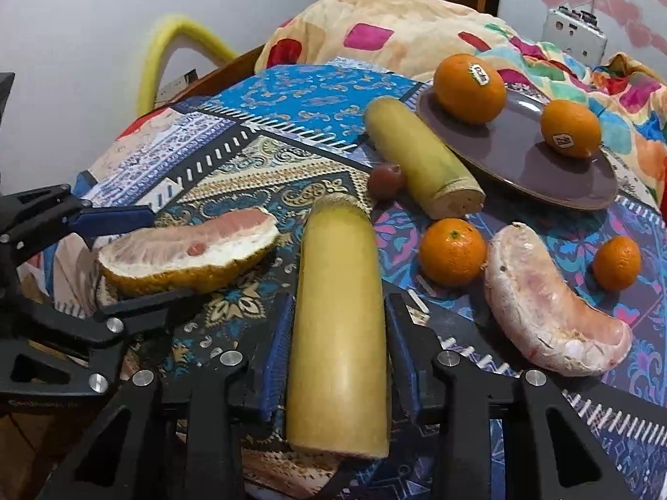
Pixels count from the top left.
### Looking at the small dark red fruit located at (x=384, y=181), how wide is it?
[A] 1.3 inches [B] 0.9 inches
B

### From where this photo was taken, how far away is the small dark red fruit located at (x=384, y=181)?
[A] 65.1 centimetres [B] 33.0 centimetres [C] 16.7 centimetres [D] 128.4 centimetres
C

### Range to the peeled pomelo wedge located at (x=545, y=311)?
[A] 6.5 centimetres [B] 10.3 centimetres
B

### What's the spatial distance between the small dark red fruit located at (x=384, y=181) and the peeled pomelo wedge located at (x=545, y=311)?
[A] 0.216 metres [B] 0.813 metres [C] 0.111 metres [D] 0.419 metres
C

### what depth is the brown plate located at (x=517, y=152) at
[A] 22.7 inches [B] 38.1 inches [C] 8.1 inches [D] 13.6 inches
C

